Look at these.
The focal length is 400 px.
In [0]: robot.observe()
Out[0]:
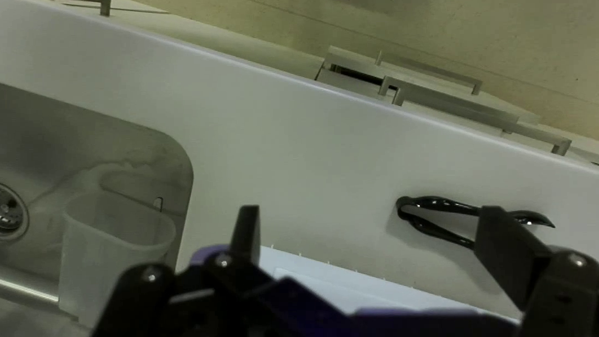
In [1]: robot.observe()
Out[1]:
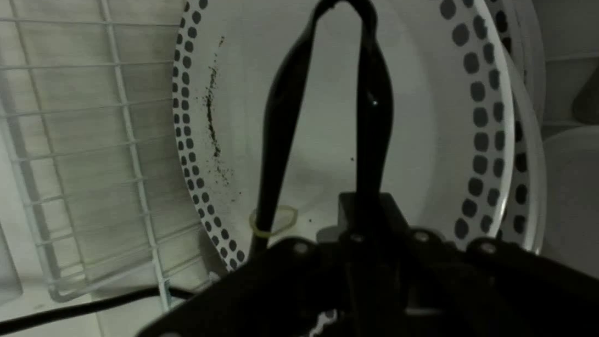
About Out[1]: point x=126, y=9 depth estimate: 369mm.
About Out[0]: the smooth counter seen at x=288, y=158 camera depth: 453mm.
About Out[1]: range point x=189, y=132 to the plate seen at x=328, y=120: 135mm.
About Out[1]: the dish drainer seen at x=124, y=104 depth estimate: 373mm.
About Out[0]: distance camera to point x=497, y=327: 92mm.
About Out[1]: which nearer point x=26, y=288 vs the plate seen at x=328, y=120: The plate seen at x=328, y=120.
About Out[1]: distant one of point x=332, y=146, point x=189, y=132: Point x=189, y=132.
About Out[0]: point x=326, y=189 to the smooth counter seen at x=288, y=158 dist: 56mm.
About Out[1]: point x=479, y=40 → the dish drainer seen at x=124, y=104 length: 316mm.
